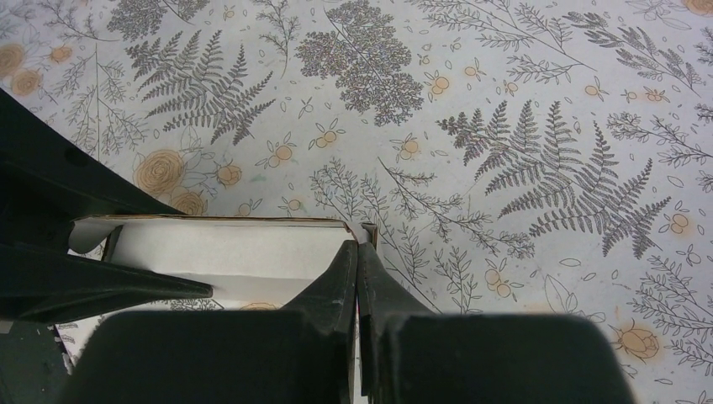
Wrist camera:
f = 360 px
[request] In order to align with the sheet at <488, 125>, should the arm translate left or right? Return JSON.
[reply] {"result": "right"}
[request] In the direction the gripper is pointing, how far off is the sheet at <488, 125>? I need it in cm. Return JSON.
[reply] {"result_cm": 13.3}
